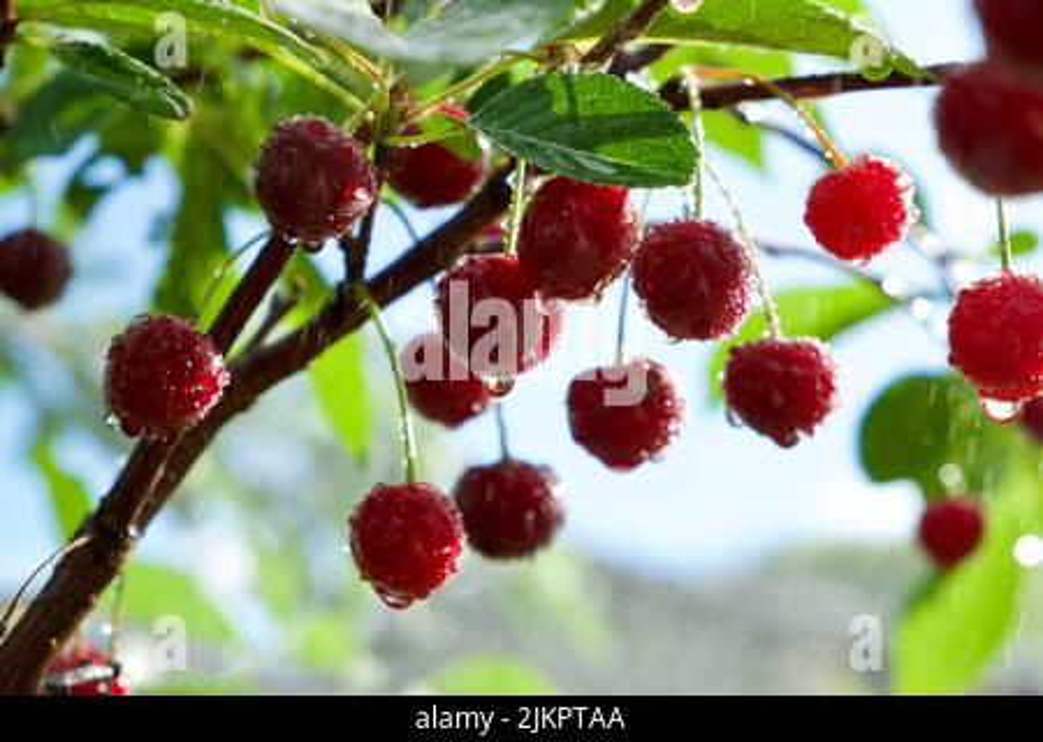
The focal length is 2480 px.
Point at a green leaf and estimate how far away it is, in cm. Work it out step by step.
Location: (592, 131)
Edges: (480, 110), (694, 151)
Span in pixels = sqrt((694 - 480)**2 + (151 - 110)**2) = 218 px
True span ~ 3.0 cm
Distance = focal length * true span / span in pixels = 2480 * 3.0 / 218 = 34.1 cm
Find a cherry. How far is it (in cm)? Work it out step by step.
Location: (314, 179)
Edges: (290, 119), (334, 235)
Span in pixels = sqrt((334 - 290)**2 + (235 - 119)**2) = 124 px
True span ~ 1.7 cm
Distance = focal length * true span / span in pixels = 2480 * 1.7 / 124 = 34.0 cm
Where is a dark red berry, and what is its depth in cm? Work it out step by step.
Location: (163, 376)
Edges: (121, 425), (200, 332)
Span in pixels = sqrt((200 - 121)**2 + (425 - 332)**2) = 122 px
True span ~ 1.8 cm
Distance = focal length * true span / span in pixels = 2480 * 1.8 / 122 = 36.6 cm
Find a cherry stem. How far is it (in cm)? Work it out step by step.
Location: (397, 383)
Edges: (362, 284), (416, 478)
Span in pixels = sqrt((416 - 362)**2 + (478 - 284)**2) = 201 px
True span ~ 3.1 cm
Distance = focal length * true span / span in pixels = 2480 * 3.1 / 201 = 38.2 cm
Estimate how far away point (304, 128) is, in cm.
35.0
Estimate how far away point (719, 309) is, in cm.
36.4
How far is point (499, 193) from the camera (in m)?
0.379
